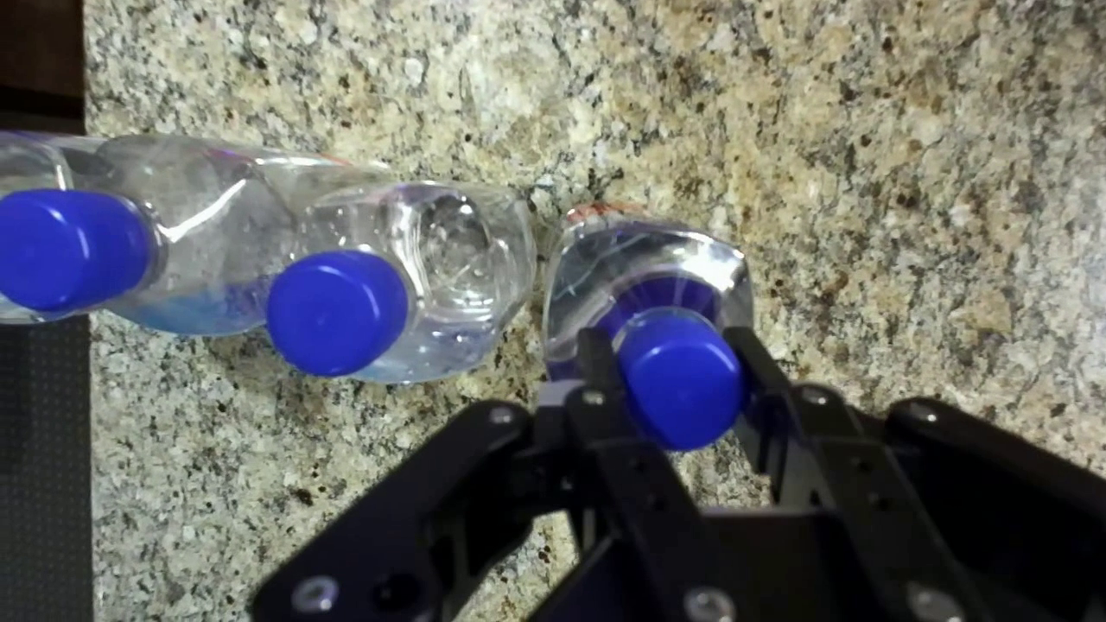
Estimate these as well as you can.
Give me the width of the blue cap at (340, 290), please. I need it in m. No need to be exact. 0.03 metres
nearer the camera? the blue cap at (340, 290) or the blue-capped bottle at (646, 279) the blue cap
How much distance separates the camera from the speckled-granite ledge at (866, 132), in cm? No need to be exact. 30 centimetres
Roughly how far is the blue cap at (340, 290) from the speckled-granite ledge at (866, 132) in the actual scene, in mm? 262 millimetres
